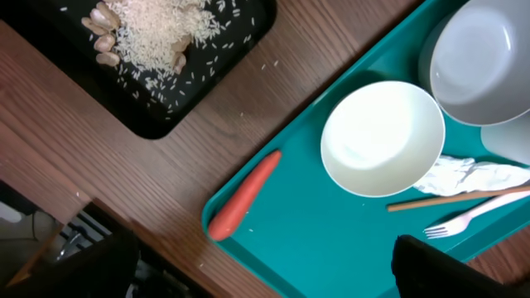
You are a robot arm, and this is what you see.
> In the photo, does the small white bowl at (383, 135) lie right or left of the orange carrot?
Right
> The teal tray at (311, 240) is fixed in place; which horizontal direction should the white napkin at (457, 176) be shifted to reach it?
Left
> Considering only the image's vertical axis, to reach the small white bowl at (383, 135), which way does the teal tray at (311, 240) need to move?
Up
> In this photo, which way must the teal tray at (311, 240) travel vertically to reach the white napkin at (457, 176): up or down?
Up
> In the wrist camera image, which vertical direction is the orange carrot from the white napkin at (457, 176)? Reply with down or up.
Down
